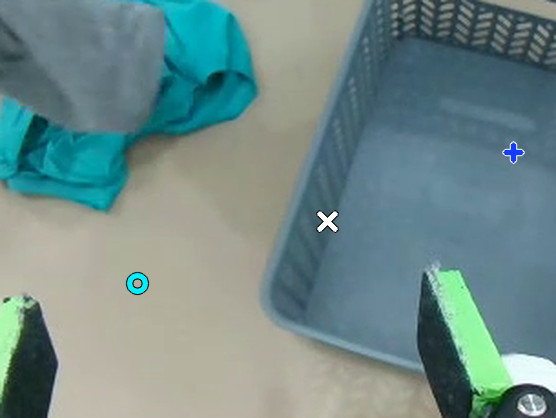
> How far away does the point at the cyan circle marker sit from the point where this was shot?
The point at the cyan circle marker sits about 52.8 centimeters away.
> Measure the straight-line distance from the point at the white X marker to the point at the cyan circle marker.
Somewhere around 16.3 centimeters.
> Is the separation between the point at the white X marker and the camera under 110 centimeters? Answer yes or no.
yes
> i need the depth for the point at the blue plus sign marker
Somewhere near 51.0 centimeters.
